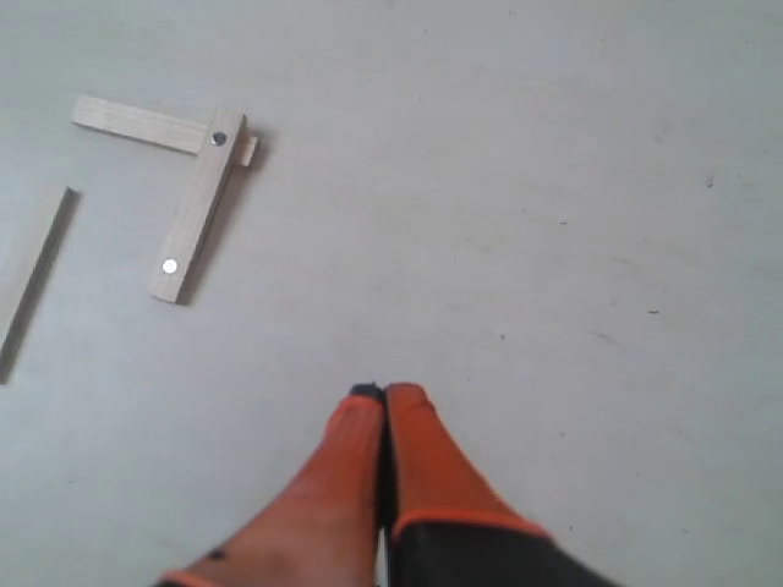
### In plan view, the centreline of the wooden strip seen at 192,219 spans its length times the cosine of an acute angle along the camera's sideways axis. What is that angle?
About 73°.

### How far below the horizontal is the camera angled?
About 74°.

